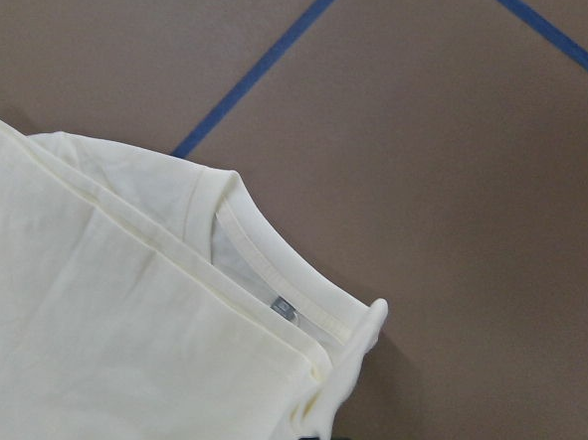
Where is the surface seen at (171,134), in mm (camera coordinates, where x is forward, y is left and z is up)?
(325, 87, 61)

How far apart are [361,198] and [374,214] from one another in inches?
0.53

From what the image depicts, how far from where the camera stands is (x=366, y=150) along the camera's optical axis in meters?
0.31

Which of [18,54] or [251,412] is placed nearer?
[251,412]

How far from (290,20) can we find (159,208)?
0.529 ft

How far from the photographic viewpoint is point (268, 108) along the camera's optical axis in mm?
319

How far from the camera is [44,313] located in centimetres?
31.7

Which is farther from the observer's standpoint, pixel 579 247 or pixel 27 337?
pixel 27 337

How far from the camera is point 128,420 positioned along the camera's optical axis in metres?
0.30

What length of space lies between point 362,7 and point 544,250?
202mm

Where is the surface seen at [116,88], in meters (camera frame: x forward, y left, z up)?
(0.337, 0.131, 0.097)

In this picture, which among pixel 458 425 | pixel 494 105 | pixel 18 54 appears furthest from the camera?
pixel 18 54

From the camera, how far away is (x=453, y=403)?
0.925 feet

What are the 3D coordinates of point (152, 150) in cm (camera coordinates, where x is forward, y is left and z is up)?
(32.5, 10.0, 5.0)

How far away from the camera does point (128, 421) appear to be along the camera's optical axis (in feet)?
0.99

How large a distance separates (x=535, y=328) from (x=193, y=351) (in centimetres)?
21.2

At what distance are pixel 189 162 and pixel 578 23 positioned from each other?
0.27m

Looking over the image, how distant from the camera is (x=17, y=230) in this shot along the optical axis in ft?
1.06

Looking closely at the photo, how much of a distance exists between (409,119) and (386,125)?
0.01 meters

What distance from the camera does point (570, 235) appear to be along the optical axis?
0.937ft

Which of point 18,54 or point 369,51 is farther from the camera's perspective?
point 18,54

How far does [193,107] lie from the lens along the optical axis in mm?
326

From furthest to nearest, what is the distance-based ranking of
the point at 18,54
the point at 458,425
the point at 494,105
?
the point at 18,54 → the point at 494,105 → the point at 458,425
